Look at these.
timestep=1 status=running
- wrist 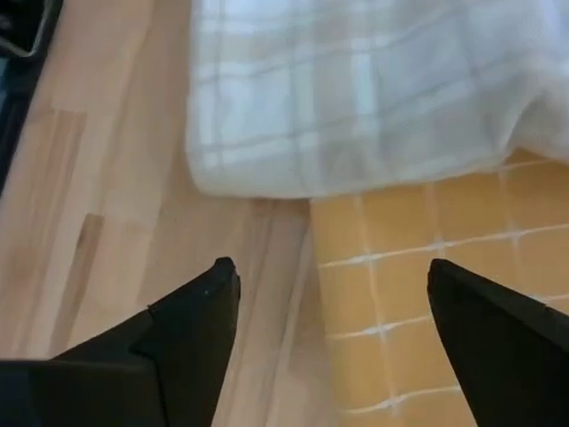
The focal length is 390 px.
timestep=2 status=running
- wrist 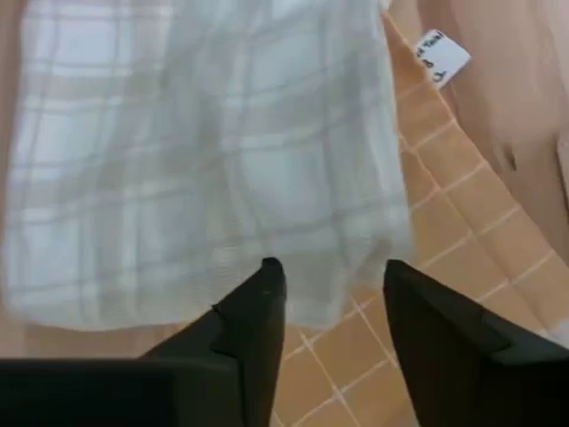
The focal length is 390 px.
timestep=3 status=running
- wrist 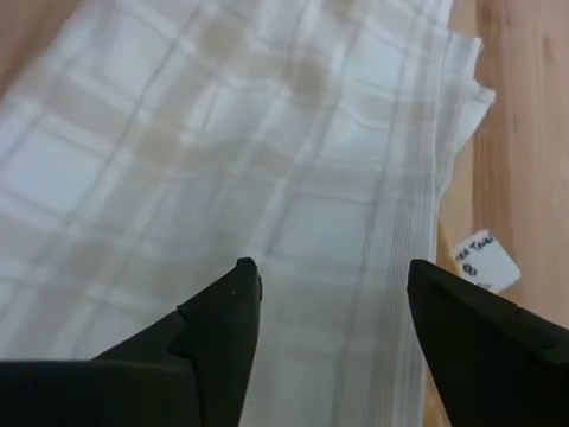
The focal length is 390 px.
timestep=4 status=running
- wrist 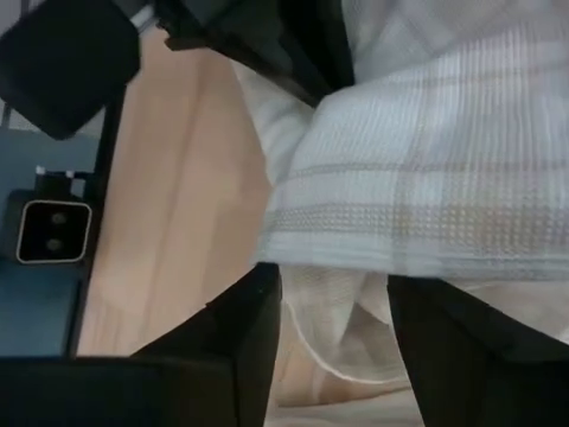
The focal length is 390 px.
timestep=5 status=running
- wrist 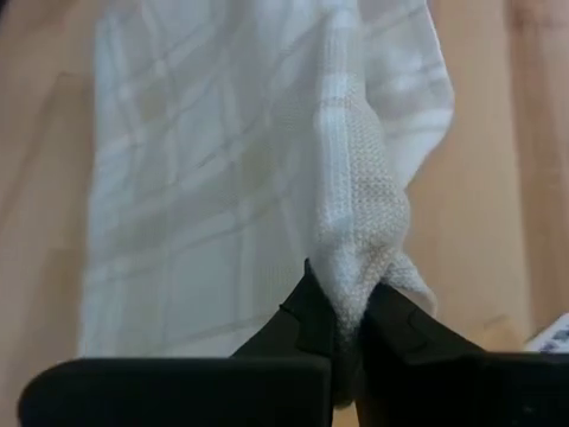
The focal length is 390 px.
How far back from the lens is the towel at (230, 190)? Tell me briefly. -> About 0.224 m from the camera.
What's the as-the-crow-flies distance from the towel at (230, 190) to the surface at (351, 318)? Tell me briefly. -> About 0.157 m, straight-line.
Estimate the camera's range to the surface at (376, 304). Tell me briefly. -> It's roughly 0.076 m from the lens.
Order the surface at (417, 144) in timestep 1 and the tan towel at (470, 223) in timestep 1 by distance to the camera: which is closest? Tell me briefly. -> The surface at (417, 144) in timestep 1.
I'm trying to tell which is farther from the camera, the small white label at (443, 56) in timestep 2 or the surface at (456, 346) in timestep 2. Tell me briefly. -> Probably the small white label at (443, 56) in timestep 2.
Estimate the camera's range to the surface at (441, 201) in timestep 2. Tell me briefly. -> 0.228 m.
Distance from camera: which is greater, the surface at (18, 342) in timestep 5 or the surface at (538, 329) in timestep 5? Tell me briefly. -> My answer is the surface at (18, 342) in timestep 5.
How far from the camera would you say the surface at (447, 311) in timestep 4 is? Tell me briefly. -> Roughly 0.072 m from the viewpoint.
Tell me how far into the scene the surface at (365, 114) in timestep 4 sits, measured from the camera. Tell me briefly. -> I'd estimate 0.125 m.
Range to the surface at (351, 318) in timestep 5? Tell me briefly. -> 0.078 m or so.
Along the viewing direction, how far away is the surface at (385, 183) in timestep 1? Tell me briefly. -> Roughly 0.163 m from the viewpoint.
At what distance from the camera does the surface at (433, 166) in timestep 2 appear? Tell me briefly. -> It's 0.231 m away.
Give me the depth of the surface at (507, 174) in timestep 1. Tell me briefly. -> 0.173 m.
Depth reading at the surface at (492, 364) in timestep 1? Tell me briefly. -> Depth: 0.075 m.
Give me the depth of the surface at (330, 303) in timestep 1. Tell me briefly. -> I'd estimate 0.175 m.
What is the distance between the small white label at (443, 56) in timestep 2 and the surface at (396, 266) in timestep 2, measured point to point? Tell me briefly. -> I'd say 0.224 m.
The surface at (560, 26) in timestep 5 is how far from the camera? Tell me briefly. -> About 0.236 m from the camera.
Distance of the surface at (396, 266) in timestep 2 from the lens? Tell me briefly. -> About 0.101 m.
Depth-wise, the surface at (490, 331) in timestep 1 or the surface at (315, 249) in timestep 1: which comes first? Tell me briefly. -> The surface at (490, 331) in timestep 1.
